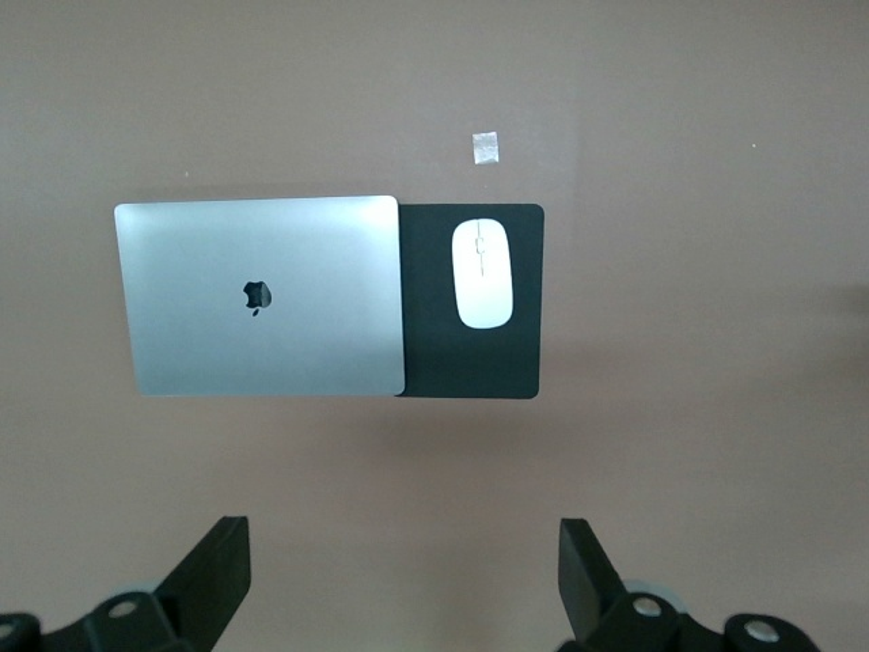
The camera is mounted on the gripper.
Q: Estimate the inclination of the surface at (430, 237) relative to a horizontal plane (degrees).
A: 1
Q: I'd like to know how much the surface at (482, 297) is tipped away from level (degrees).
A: 1
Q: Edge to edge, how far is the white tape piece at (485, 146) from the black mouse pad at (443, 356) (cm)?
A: 4.0
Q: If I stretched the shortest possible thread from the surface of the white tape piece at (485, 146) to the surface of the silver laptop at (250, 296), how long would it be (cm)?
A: 8.9
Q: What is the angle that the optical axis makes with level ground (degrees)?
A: 79
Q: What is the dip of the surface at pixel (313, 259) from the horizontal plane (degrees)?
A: 1
